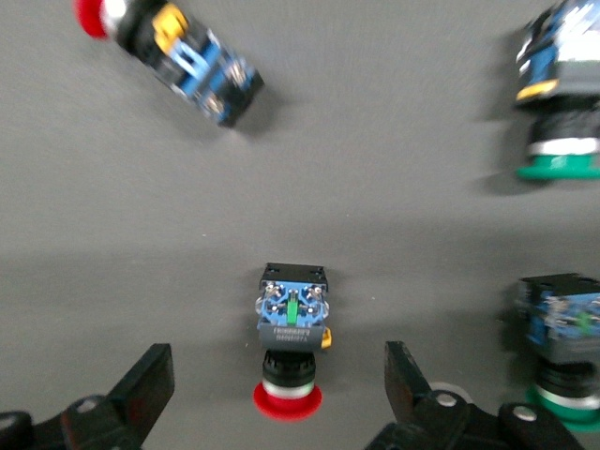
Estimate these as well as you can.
Q: Which of these two is further from the camera: the spot at (x=260, y=236), the spot at (x=96, y=419)?
A. the spot at (x=260, y=236) B. the spot at (x=96, y=419)
A: A
Q: What's the distance from my viewpoint to the red button seen at (x=292, y=352)?
A. 7.0 inches B. 3.6 inches
A: A
Q: distance from camera to the spot at (x=278, y=368)?
A. 7.0 inches B. 3.5 inches
A: A
Q: Looking at this photo, what's the depth of the spot at (x=73, y=213)?
A. 7.9 inches B. 15.8 inches C. 63.0 inches D. 31.6 inches
A: A
Q: is the spot at (x=136, y=318) further away than 20 inches from cam
A. No B. Yes
A: A
